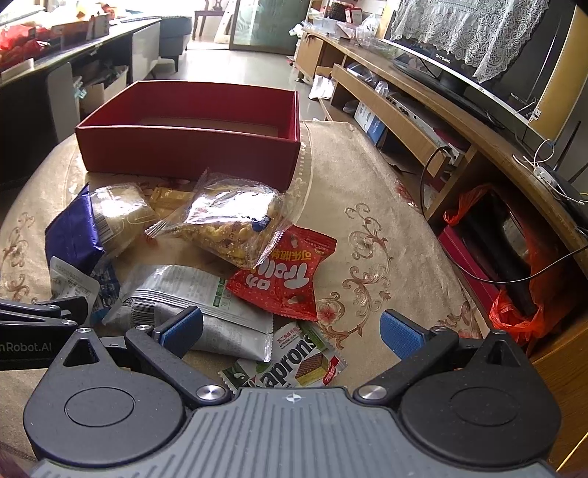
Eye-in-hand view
(1) how far away is the point at <367, 310> from the camera in this shot
(Unit: centimetres)
Solution: 24.5
(2) how far away is the point at <216, 139> from the camera in this shot
(Unit: centimetres)
Solution: 26.2
(3) how far away is the point at <314, 179> from the camera in this shot
(Unit: centimetres)
Solution: 34.9
(4) how far away is the point at <465, 230> from the camera in this shot
(Unit: centimetres)
Solution: 51.7
(5) how far away is the point at <218, 190> from the camera in this shot
(Unit: centimetres)
Solution: 23.8
(6) how far away is the point at <511, 285> from the camera in this shot
(Unit: centimetres)
Solution: 41.1
(7) Please tell me the depth of the point at <87, 273> as seen from the camera. (Unit: centimetres)
Solution: 16.5
